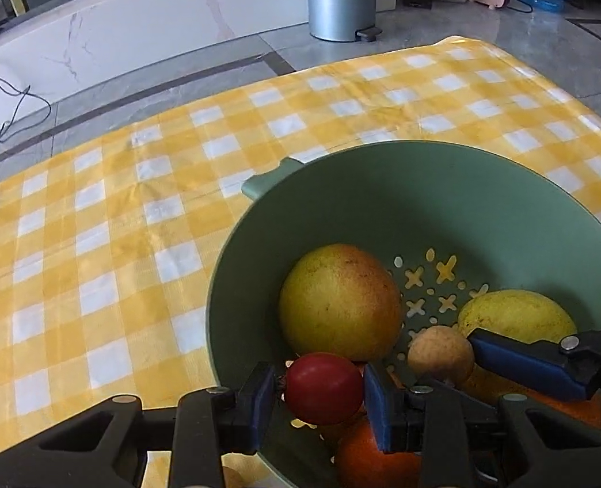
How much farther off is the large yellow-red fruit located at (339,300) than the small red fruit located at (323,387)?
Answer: 5.9 cm
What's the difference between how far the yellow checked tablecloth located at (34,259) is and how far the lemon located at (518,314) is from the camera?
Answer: 12.6 cm
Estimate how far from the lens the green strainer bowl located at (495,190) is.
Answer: 22.6 cm
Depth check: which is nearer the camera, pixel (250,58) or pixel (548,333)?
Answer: Pixel (548,333)
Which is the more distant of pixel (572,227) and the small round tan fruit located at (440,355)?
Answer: Pixel (572,227)
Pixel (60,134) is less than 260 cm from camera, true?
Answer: Yes
